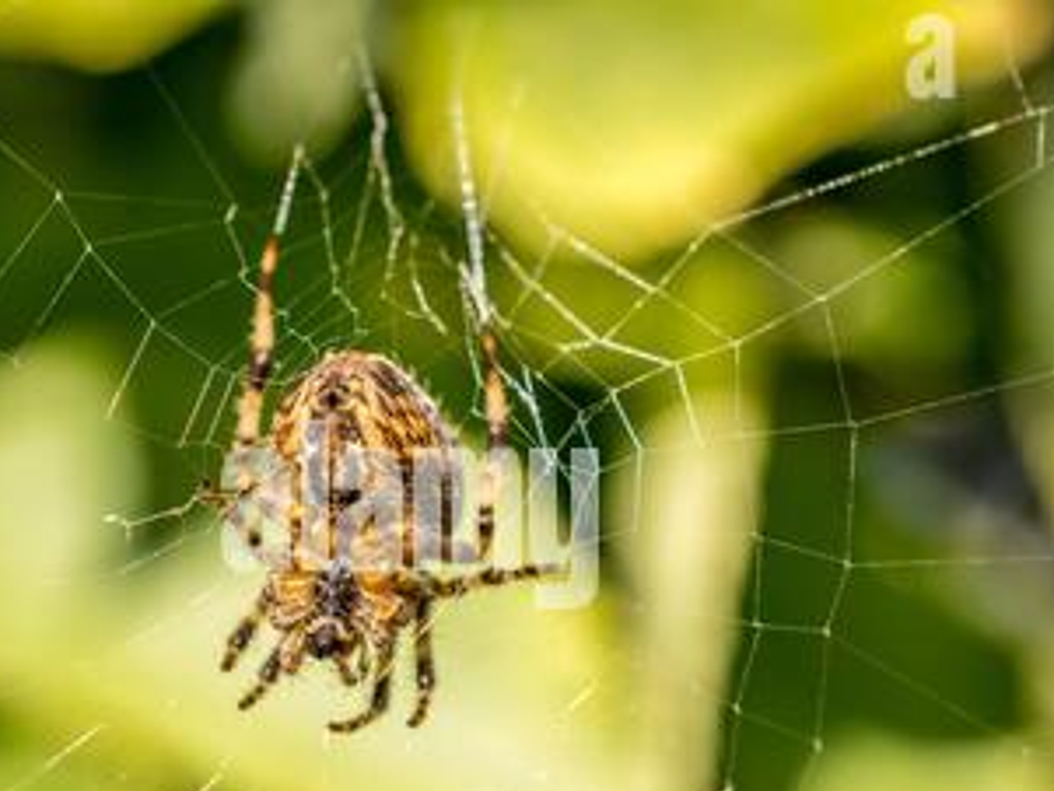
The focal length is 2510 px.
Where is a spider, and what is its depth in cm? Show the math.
Pixel: (365, 561)
Edge pixels: (274, 236), (362, 726)
Size in the image = sqrt((362 - 274)^2 + (726 - 236)^2) = 498 px
Actual size ≈ 2.7 cm
Distance from the camera = focal length * actual size / size in the image = 2510 * 2.7 / 498 = 13.6 cm
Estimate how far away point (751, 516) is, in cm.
10.5
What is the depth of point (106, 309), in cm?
10.4
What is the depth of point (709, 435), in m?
0.105
